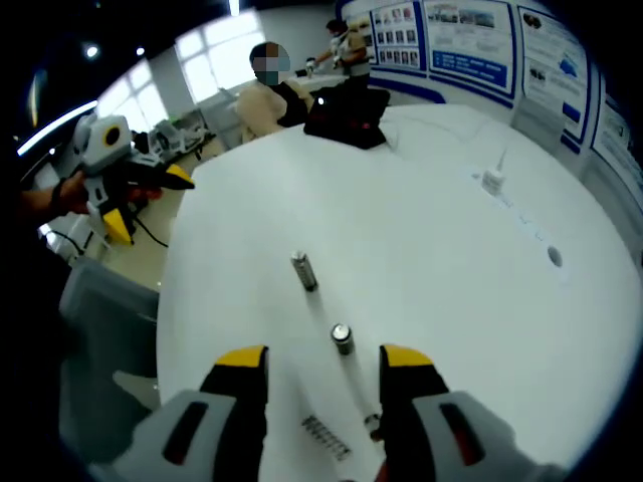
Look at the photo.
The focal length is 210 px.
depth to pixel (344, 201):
12.2in
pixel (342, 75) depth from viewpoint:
61.2in
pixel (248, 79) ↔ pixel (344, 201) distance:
166.2in
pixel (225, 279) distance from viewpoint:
10.0in
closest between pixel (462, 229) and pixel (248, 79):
pixel (462, 229)
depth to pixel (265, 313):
8.5in
